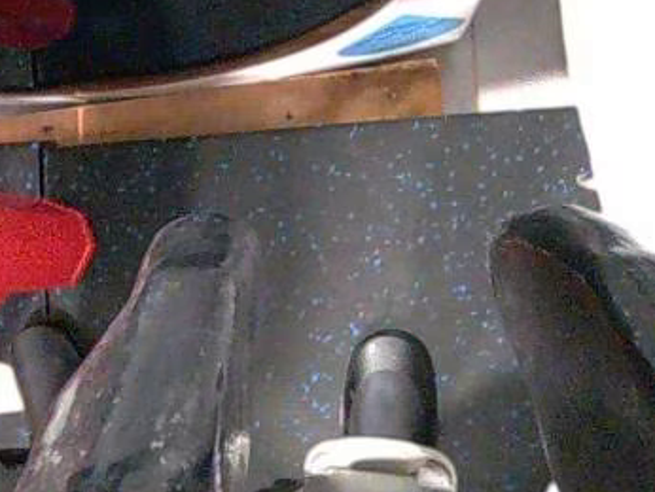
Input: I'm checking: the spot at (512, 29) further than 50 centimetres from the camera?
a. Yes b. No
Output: a
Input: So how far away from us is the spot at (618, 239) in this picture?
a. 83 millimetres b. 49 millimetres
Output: a
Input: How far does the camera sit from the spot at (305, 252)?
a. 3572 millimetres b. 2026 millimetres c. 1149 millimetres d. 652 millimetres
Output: d
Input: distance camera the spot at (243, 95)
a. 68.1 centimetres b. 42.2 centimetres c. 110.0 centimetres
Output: a
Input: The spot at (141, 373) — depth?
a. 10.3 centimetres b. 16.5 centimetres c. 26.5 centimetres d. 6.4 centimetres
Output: d
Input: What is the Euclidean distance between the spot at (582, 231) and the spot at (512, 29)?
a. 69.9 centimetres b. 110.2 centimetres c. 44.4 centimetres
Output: a
